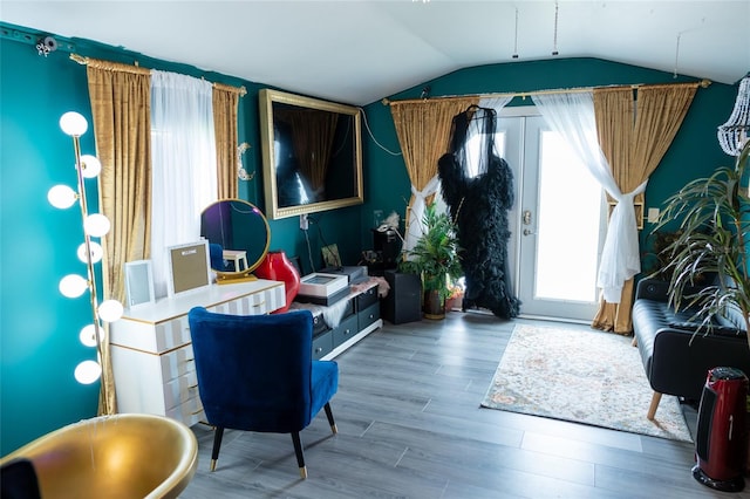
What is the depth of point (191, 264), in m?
3.002
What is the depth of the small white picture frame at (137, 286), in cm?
268.9
